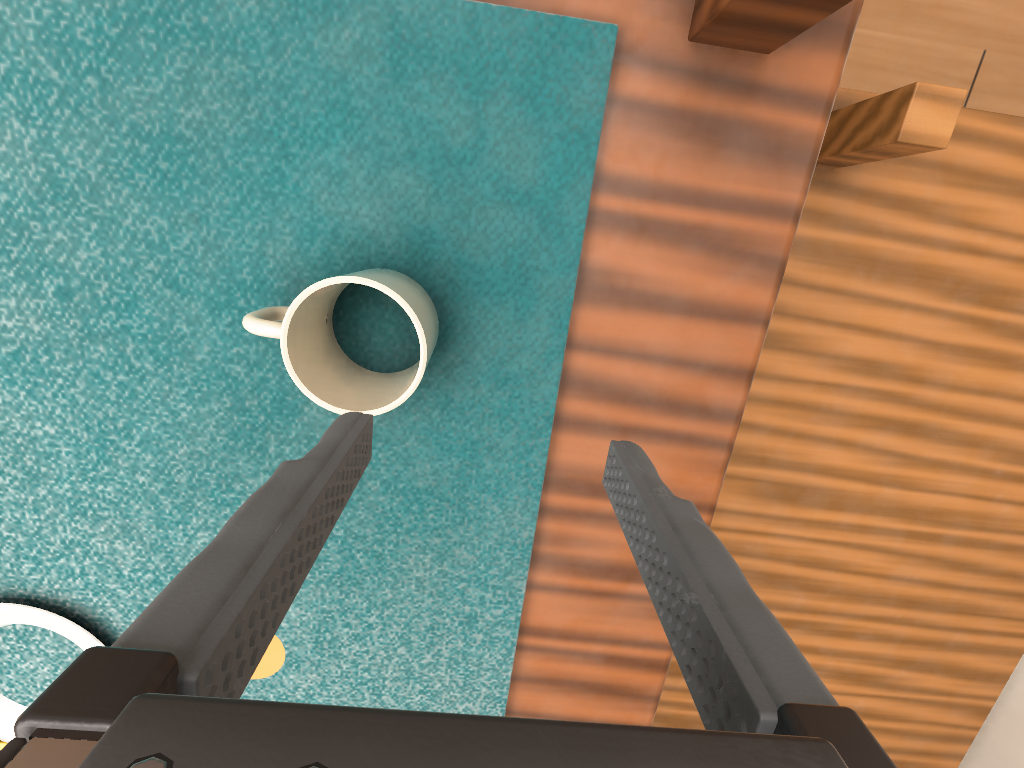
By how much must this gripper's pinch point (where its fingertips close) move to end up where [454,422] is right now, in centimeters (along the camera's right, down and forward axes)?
(-4.1, 1.0, 23.6)

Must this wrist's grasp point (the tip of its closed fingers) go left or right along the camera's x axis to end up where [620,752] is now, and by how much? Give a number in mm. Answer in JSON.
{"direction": "right", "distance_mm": 19}

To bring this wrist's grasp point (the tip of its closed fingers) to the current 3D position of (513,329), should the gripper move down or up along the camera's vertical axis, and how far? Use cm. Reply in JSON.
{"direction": "up", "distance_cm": 6.5}

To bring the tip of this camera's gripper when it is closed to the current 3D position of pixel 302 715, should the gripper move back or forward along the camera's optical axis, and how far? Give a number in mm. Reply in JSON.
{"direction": "back", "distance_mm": 114}

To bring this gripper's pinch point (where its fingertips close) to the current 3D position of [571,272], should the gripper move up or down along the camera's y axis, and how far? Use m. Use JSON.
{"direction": "up", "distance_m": 0.108}

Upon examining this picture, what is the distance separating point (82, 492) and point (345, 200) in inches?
13.42

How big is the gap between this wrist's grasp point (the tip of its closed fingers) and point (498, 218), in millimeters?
236

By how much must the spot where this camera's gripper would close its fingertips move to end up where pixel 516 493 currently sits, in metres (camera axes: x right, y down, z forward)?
(0.011, 0.074, 0.258)

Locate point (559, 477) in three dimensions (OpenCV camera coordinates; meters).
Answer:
(0.043, 0.084, 0.433)

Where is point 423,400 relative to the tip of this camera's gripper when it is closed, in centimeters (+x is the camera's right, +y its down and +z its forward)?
(-6.6, -0.9, 22.9)

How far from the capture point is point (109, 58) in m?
0.316

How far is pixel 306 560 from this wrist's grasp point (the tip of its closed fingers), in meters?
0.072

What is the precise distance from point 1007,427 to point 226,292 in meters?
1.018

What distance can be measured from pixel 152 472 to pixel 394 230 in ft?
0.962

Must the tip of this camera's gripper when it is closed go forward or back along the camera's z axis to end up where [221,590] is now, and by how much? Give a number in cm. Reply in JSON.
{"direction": "back", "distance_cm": 8.7}

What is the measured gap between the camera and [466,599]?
458 mm

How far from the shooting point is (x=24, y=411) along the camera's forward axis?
0.388m

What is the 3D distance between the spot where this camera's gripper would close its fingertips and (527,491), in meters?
0.269

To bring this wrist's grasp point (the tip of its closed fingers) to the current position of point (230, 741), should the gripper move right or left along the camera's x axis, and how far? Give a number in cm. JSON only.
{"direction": "left", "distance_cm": 2.1}

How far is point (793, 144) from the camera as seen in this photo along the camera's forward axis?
1.160ft
